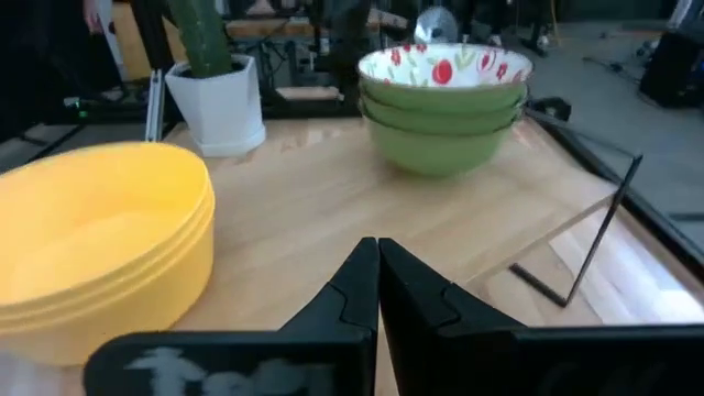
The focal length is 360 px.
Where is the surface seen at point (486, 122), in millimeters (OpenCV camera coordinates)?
(81, -45, 214)

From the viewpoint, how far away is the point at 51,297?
0.12 metres

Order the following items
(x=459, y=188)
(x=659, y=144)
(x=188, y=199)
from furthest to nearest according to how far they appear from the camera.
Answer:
(x=659, y=144), (x=459, y=188), (x=188, y=199)

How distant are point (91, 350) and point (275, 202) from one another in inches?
5.43

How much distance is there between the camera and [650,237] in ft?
1.43

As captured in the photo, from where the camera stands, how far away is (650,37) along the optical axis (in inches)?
160.53

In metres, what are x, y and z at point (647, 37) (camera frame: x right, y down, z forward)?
(3.490, -1.876, 4.195)

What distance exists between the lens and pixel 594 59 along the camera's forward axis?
3956 millimetres

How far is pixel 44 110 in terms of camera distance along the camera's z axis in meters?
0.72

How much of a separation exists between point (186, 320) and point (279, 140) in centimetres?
51.2

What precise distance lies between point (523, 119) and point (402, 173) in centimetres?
54.6

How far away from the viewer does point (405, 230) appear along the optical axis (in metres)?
0.23

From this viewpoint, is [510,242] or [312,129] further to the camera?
[312,129]

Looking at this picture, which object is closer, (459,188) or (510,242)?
(510,242)

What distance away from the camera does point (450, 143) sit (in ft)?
0.73

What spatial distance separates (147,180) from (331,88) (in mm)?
692

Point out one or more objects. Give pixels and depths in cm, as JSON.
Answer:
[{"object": "green plant", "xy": [215, 94], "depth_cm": 54.4}]

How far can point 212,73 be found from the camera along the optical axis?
56.1 centimetres
